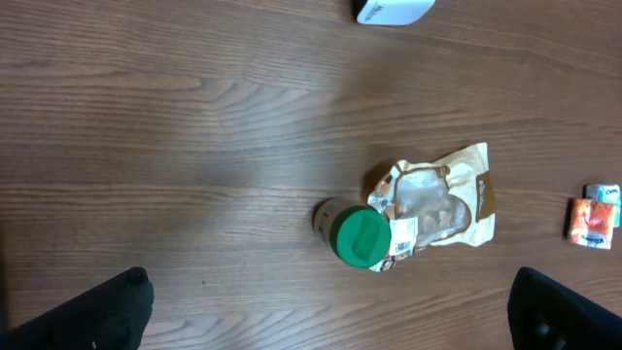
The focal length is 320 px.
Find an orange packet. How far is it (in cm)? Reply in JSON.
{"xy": [593, 215], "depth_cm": 52.9}
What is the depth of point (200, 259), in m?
0.372
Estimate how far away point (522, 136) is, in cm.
50.4
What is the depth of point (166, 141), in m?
0.351
